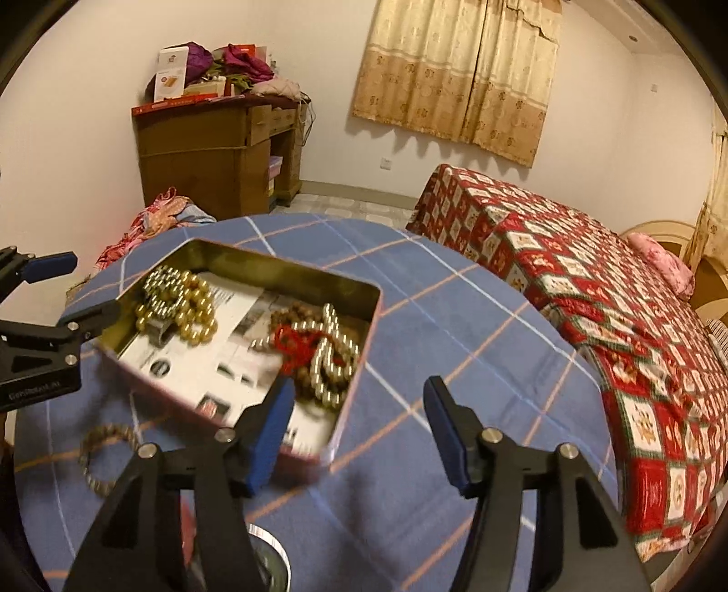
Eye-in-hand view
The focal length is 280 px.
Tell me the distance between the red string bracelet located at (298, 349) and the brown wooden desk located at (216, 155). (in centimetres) 111.6 centimetres
